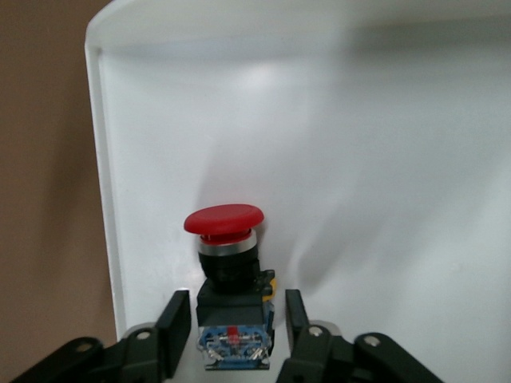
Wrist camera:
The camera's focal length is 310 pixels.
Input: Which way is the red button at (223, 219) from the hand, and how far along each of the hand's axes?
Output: 0 inches to the left, 2 inches up, 0 inches back
